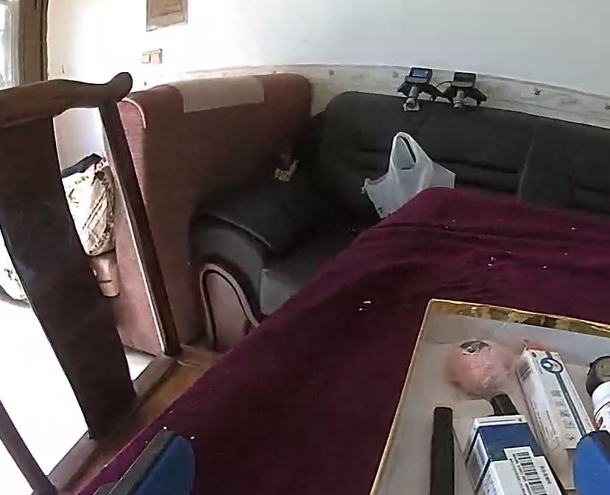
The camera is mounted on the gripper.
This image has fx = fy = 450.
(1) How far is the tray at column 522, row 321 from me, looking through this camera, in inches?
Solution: 13.5
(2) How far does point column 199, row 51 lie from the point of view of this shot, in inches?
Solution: 84.9
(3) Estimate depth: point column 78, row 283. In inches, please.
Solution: 23.1
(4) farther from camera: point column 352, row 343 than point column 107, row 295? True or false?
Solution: False.
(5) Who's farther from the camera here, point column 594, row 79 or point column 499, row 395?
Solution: point column 594, row 79
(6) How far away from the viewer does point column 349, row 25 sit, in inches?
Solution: 70.3
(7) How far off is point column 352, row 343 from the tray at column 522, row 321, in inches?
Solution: 5.8
